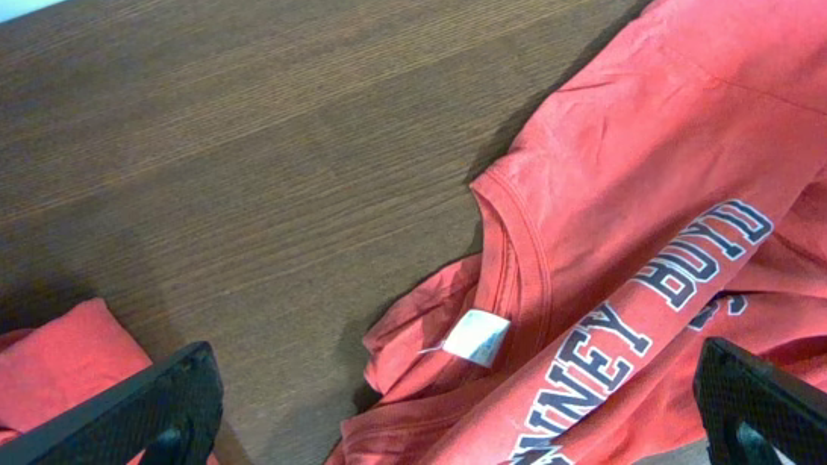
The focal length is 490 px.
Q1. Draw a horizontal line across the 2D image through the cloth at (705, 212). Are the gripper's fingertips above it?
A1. no

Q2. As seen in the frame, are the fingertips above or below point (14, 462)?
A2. above

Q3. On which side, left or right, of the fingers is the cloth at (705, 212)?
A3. right

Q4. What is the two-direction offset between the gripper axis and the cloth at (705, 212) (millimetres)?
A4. 159 to the right, 80 down

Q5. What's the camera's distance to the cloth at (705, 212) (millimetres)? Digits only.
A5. 319

